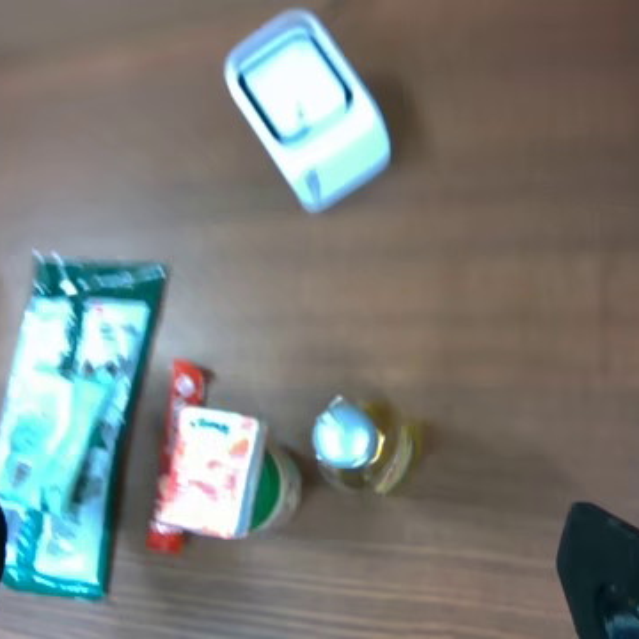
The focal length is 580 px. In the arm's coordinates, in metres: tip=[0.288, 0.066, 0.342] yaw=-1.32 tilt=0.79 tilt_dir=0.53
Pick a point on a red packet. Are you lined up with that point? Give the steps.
Red packet: at (190, 375)
Where the gripper would land if lowered vertically: (414, 516)
Gap right in the picture ≈ -0.178 m
Gap up in the picture ≈ 0.113 m
Picture right, in the arm's axes = (cos(yaw), sin(yaw)) = (cos(-1.32), sin(-1.32)) = (0.248, -0.969)
Picture up, in the arm's axes = (-sin(yaw), cos(yaw)) = (0.969, 0.248)
Move = gap right × picture right + gap up × picture up = -0.178 × (0.248, -0.969) + 0.113 × (0.969, 0.248) = (0.065, 0.201) m
New position = tip + move = (0.288, 0.066) + (0.065, 0.201) = (0.353, 0.267) m
Length of the move = √(0.065² + 0.201²) = 0.211 m
Lined up (within 0.02 m)? 0.211 ≥ 0.02, so no
